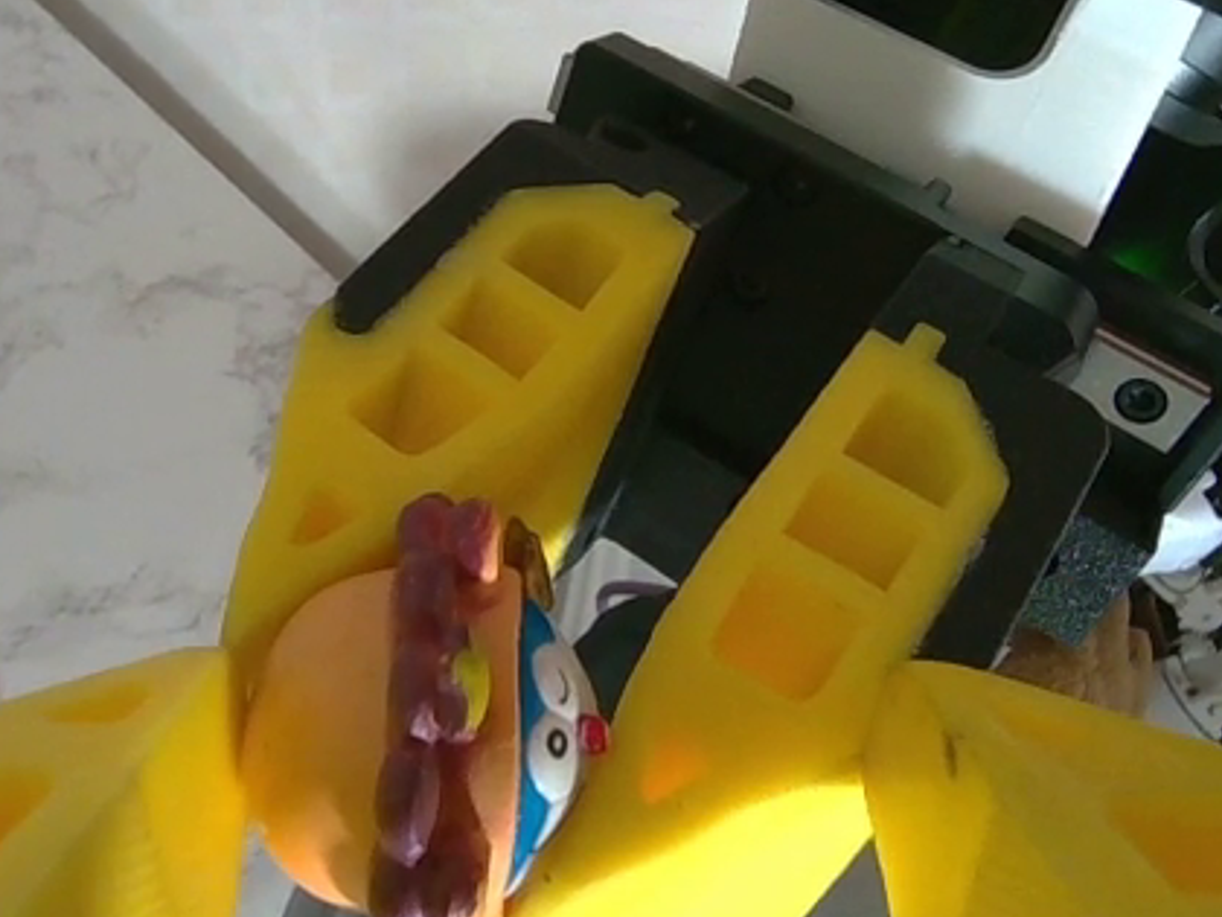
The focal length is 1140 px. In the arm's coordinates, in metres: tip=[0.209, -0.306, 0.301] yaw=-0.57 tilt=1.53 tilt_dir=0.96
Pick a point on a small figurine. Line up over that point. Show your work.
Small figurine: pixel (423, 729)
Spot straight below the gripper: (569, 717)
Offset right in the image ≈ -0.018 m
Offset up in the image ≈ -0.015 m
Image right, in the arm's axes = (cos(yaw), sin(yaw)) = (cos(-0.57), sin(-0.57)) = (0.842, -0.540)
Image up, in the arm's axes = (-sin(yaw), cos(yaw)) = (0.540, 0.842)
Move = offset right × image right + offset up × image up = -0.018 × (0.842, -0.540) + (-0.015) × (0.540, 0.842) = (-0.023, -0.003) m
New position = tip + move = (0.209, -0.306) + (-0.023, -0.003) = (0.186, -0.309) m
Distance to move = √((-0.023)² + (-0.003)²) = 0.023 m
Lined up before the move (within 0.02 m)? 0.023 ≥ 0.02, so no
